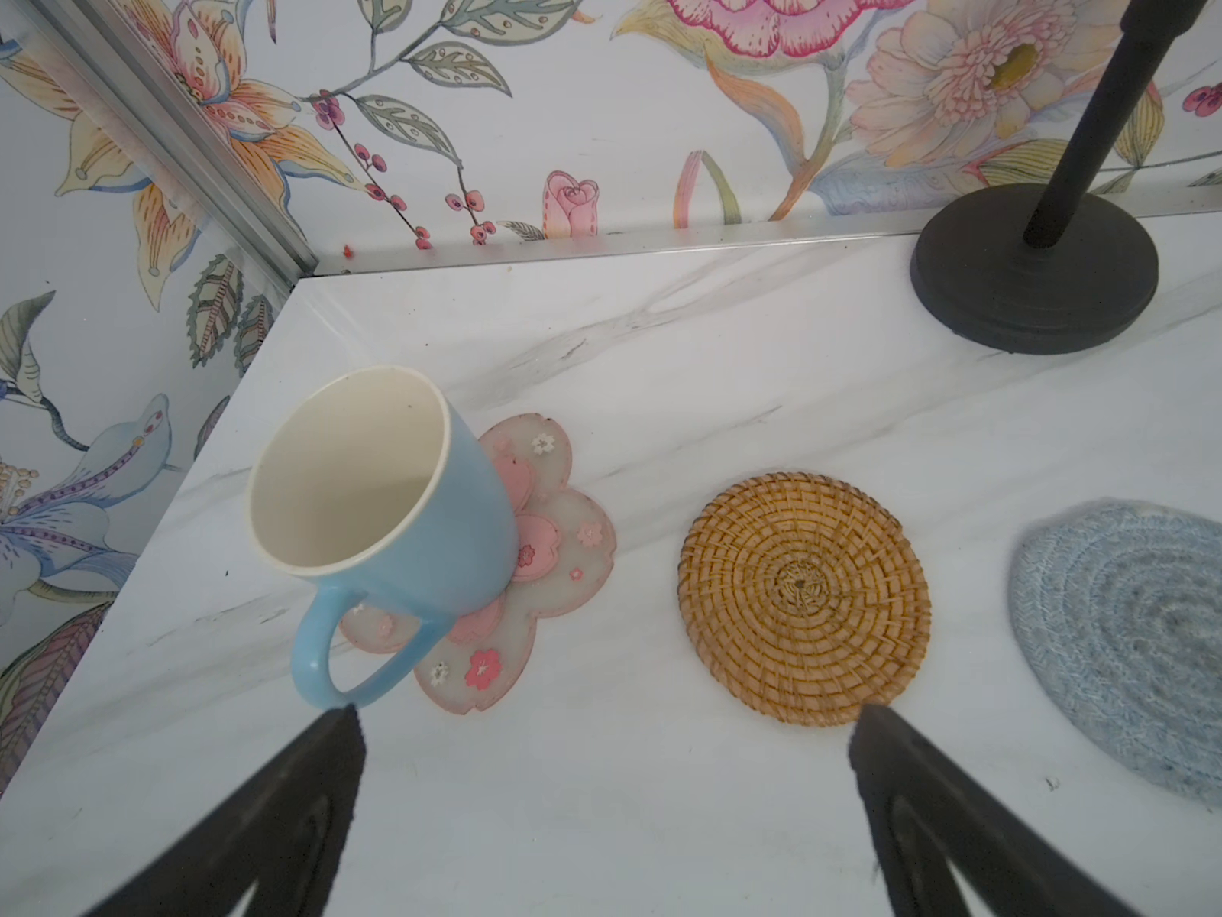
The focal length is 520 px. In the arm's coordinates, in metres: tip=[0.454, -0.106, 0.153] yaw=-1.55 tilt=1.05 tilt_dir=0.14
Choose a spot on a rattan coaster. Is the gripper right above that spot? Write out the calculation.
Rattan coaster: pixel (801, 584)
Where the gripper would land: (673, 774)
Error right in the image ≈ 0.063 m
Error up in the image ≈ 0.069 m
Image right, in the arm's axes = (cos(yaw), sin(yaw)) = (cos(-1.55), sin(-1.55)) = (0.021, -1.000)
Image up, in the arm's axes = (-sin(yaw), cos(yaw)) = (1.000, 0.021)
Move = error right × image right + error up × image up = 0.063 × (0.021, -1.000) + 0.069 × (1.000, 0.021) = (0.070, -0.062) m
Target = tip + move = (0.454, -0.106) + (0.070, -0.062) = (0.524, -0.168) m
Length of the move = √(0.070² + (-0.062)²) = 0.094 m
Lined up (within 0.02 m)? 0.094 ≥ 0.02, so no
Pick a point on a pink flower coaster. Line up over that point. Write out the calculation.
Pink flower coaster: pixel (470, 670)
Where the gripper would land: (673, 774)
Error right in the image ≈ -0.095 m
Error up in the image ≈ 0.042 m
Image right, in the arm's axes = (cos(yaw), sin(yaw)) = (cos(-1.55), sin(-1.55)) = (0.021, -1.000)
Image up, in the arm's axes = (-sin(yaw), cos(yaw)) = (1.000, 0.021)
Move = error right × image right + error up × image up = -0.095 × (0.021, -1.000) + 0.042 × (1.000, 0.021) = (0.040, 0.096) m
Target = tip + move = (0.454, -0.106) + (0.040, 0.096) = (0.494, -0.010) m
Length of the move = √(0.040² + 0.096²) = 0.104 m
Already lined up (within 0.02 m)? 0.104 ≥ 0.02, so no
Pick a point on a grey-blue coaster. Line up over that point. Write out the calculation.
Grey-blue coaster: pixel (1183, 638)
Where the gripper would land: (673, 774)
Error right in the image ≈ 0.195 m
Error up in the image ≈ 0.039 m
Image right, in the arm's axes = (cos(yaw), sin(yaw)) = (cos(-1.55), sin(-1.55)) = (0.021, -1.000)
Image up, in the arm's axes = (-sin(yaw), cos(yaw)) = (1.000, 0.021)
Move = error right × image right + error up × image up = 0.195 × (0.021, -1.000) + 0.039 × (1.000, 0.021) = (0.043, -0.194) m
Target = tip + move = (0.454, -0.106) + (0.043, -0.194) = (0.497, -0.300) m
Length of the move = √(0.043² + (-0.194)²) = 0.199 m
Already lined up (within 0.02 m)? 0.199 ≥ 0.02, so no
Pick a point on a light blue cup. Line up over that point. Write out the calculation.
Light blue cup: pixel (383, 453)
Where the gripper would land: (673, 774)
Error right in the image ≈ -0.120 m
Error up in the image ≈ 0.120 m
Image right, in the arm's axes = (cos(yaw), sin(yaw)) = (cos(-1.55), sin(-1.55)) = (0.021, -1.000)
Image up, in the arm's axes = (-sin(yaw), cos(yaw)) = (1.000, 0.021)
Move = error right × image right + error up × image up = -0.120 × (0.021, -1.000) + 0.120 × (1.000, 0.021) = (0.117, 0.123) m
Target = tip + move = (0.454, -0.106) + (0.117, 0.123) = (0.571, 0.017) m
Length of the move = √(0.117² + 0.123²) = 0.170 m
Already lined up (within 0.02 m)? 0.170 ≥ 0.02, so no
